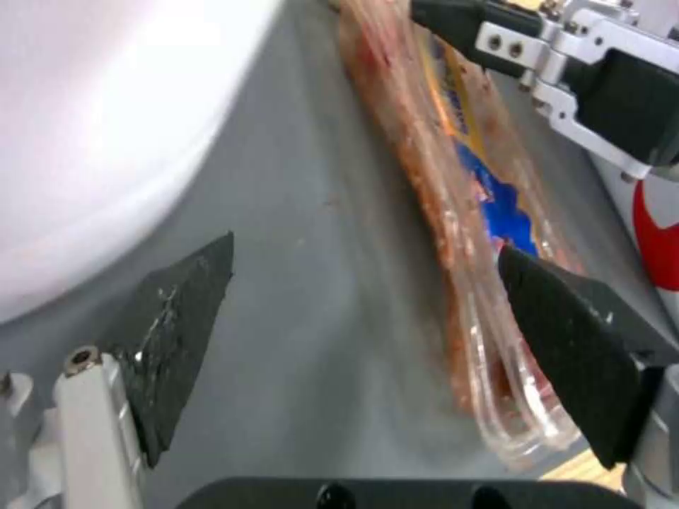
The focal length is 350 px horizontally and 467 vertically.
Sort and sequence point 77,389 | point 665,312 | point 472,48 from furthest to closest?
point 665,312, point 472,48, point 77,389

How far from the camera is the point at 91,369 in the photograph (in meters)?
0.066

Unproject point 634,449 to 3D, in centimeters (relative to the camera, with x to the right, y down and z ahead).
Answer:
(6.4, 3.2, 7.2)

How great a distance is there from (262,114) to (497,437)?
145mm

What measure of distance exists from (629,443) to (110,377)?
11.0 centimetres

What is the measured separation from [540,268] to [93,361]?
0.379 ft

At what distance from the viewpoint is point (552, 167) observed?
1.011ft

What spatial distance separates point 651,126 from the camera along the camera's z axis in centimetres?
14.3

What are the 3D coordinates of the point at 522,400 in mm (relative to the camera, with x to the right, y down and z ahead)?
(65, 39, 119)

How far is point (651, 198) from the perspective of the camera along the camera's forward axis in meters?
0.304

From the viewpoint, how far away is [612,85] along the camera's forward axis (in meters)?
0.147

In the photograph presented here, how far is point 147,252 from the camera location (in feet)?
0.380

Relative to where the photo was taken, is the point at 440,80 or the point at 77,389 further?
the point at 440,80

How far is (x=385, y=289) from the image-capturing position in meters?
0.156

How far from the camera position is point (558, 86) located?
0.159 m

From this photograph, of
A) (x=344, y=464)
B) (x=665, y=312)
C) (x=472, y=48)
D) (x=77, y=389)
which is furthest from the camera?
(x=665, y=312)

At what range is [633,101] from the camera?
0.473 ft

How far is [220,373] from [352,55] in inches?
5.89

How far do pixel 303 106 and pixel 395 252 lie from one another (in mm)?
76

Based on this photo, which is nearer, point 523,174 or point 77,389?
point 77,389

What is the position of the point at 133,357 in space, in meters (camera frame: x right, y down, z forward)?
(-0.043, 0.016, 0.070)

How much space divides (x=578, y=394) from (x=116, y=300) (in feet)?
0.439
